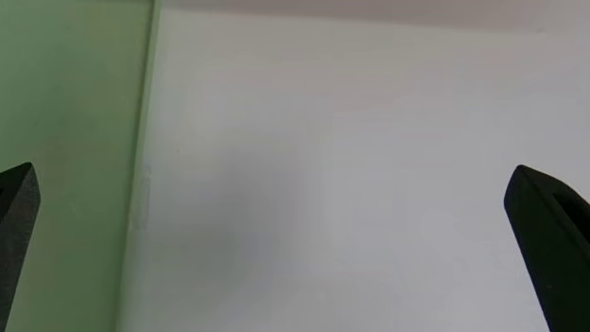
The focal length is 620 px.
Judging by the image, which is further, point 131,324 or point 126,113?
point 126,113

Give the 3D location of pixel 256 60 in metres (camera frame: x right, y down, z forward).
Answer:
(-0.021, -0.053, 0.315)

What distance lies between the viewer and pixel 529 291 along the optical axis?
0.296 m

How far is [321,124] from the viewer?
0.309 meters

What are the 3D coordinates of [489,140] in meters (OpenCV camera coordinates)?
(0.094, -0.012, 0.317)

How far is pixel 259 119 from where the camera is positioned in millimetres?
306

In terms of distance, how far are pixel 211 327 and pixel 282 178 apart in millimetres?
79

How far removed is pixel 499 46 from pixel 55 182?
9.20 inches

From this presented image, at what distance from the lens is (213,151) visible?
0.977ft

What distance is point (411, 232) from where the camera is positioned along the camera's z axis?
0.298 metres

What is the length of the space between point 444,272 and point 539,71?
11.7cm

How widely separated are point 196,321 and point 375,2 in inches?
7.38

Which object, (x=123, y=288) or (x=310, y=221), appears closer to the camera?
(x=123, y=288)

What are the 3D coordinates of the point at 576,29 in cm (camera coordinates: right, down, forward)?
(14.3, -6.9, 34.3)

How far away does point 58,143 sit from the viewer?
28.8 cm

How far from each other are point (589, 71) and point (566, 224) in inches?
10.26

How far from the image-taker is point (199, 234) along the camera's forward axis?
0.285 meters

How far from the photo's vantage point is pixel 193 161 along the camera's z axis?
0.295 m

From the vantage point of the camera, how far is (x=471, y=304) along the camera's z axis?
0.954 ft

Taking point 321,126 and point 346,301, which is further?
point 321,126

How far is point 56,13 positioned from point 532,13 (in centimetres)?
24.7
